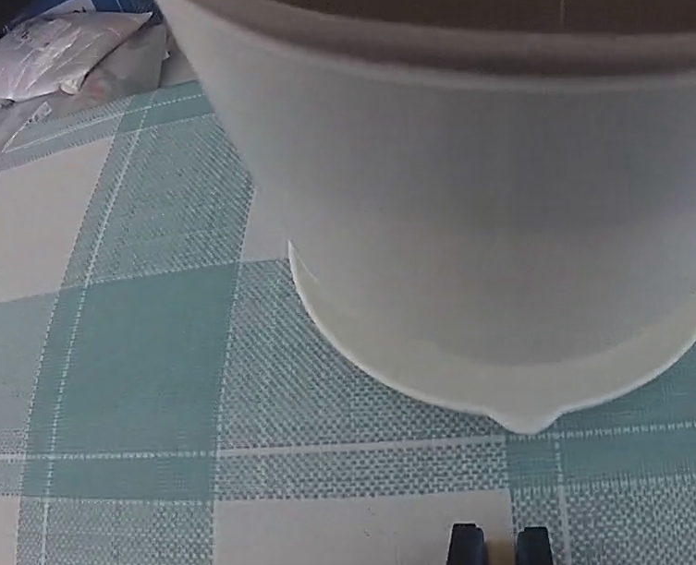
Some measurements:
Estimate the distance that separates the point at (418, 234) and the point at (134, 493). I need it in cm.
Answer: Around 11.2 centimetres.
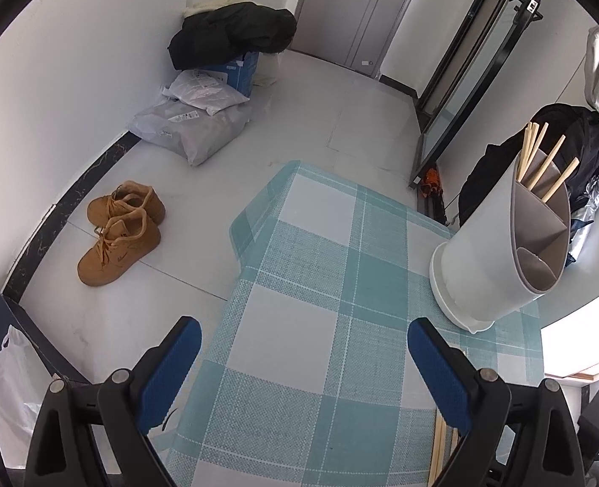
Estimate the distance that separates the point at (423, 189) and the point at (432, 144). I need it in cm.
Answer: Around 27.6 centimetres.
